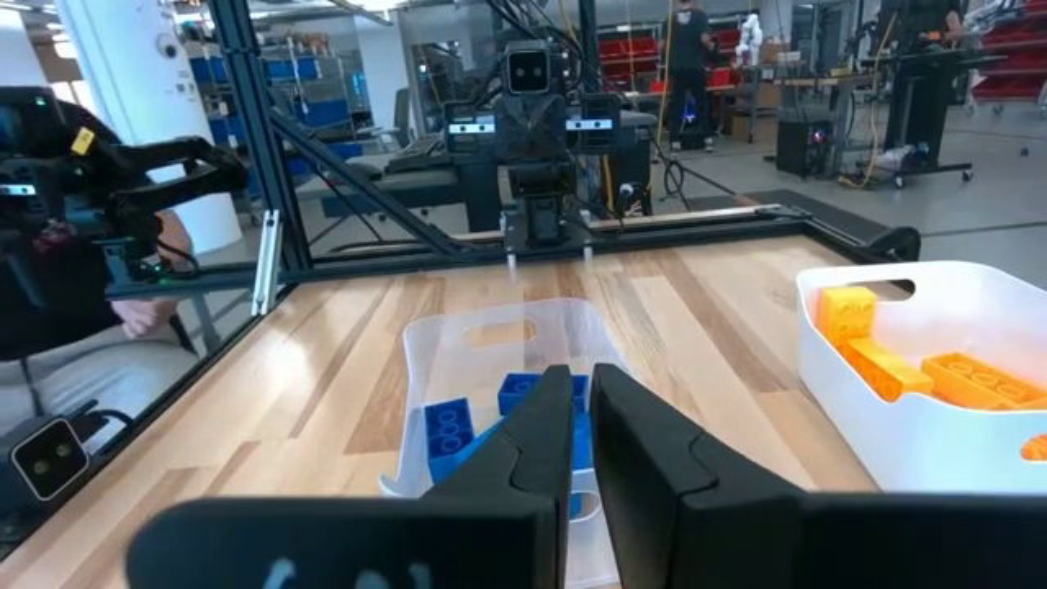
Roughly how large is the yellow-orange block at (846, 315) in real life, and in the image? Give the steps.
True size: about 4.1 cm
Edge pixels: (846, 287), (846, 341)
Size in the image = 341 - 287 = 54 px
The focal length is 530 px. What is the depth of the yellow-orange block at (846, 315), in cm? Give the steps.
Depth = focal length * true size / size in the image = 530 * 4.1 / 54 = 40.2 cm
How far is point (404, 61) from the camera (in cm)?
472.2
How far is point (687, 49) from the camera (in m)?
5.03
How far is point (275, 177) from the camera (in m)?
0.70
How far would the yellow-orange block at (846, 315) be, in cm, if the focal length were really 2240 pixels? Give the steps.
Depth = focal length * true size / size in the image = 2240 * 4.1 / 54 = 170.1 cm
